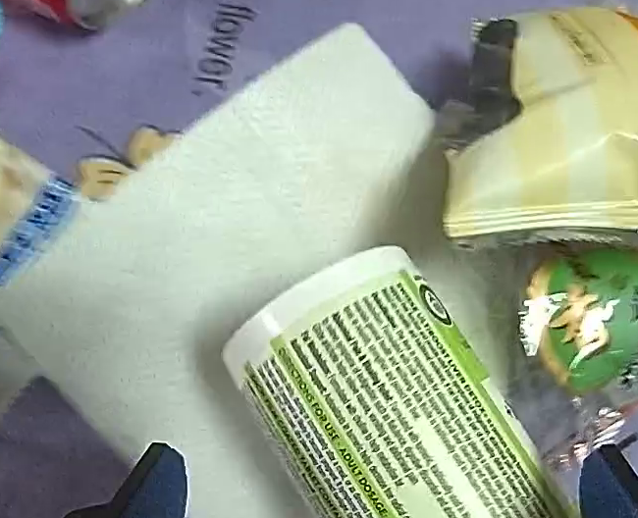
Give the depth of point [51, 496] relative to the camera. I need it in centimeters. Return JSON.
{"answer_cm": 13.1}

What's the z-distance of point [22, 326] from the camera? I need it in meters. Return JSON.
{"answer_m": 0.131}

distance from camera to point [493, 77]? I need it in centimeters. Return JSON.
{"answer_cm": 15.6}

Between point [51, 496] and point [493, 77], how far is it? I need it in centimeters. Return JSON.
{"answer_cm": 15.9}

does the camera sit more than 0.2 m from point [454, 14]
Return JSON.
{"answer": true}

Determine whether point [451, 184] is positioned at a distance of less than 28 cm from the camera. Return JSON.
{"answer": true}

